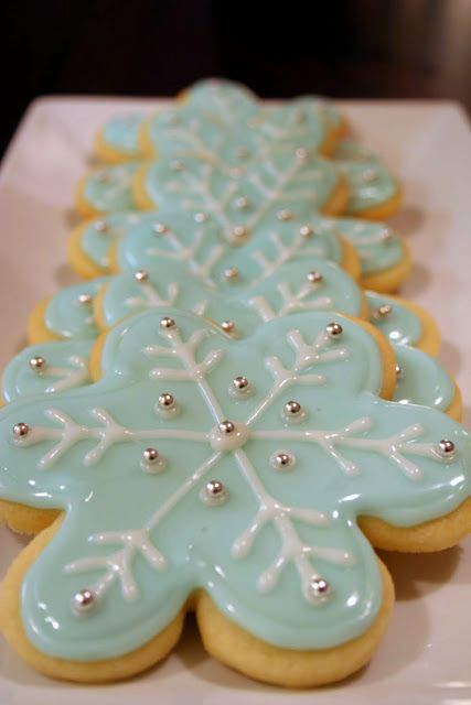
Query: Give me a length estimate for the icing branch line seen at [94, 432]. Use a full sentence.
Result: In the real world, the longest dimension of the icing branch line seen at [94, 432] is about 3.6 centimeters.
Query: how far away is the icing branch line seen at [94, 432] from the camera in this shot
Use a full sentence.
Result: The distance between the lens and the icing branch line seen at [94, 432] is 22.2 centimeters.
